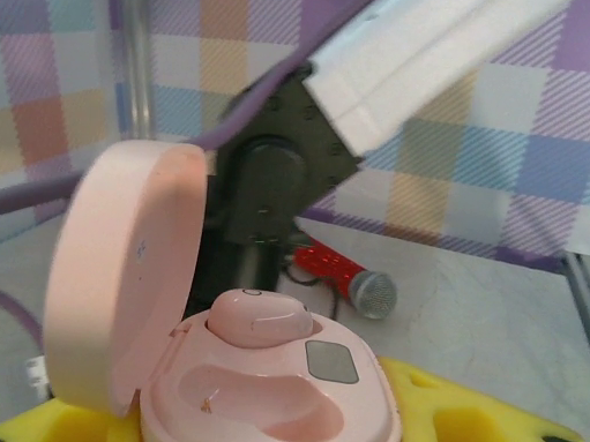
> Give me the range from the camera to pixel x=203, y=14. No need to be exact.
734 millimetres
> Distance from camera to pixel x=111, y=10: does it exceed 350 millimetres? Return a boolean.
True
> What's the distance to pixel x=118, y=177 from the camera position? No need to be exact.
52 millimetres
